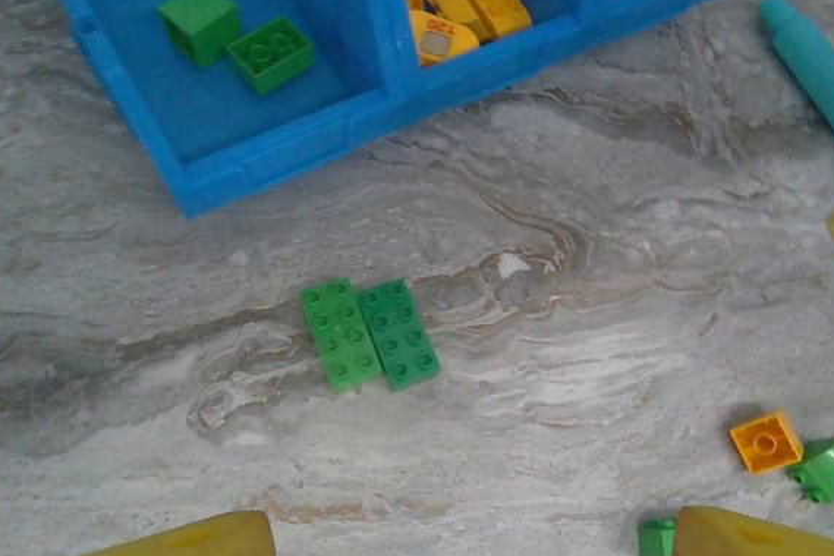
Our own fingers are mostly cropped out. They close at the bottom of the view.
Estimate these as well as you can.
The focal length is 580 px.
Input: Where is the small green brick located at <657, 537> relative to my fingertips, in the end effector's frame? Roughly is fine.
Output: In gripper coordinates, the offset from the fingertips to the small green brick located at <657, 537> is 0.11 metres to the right, 0.19 metres down and 0.18 metres forward.
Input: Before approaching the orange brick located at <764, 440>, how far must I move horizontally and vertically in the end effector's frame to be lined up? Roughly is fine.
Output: To center the orange brick located at <764, 440> on the tool axis, the gripper moves 0.19 metres to the right and 0.16 metres down.
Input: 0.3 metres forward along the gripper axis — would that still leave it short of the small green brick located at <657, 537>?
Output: No
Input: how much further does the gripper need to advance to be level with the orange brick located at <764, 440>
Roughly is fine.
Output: Roughly 0.24 metres ahead of the tips.
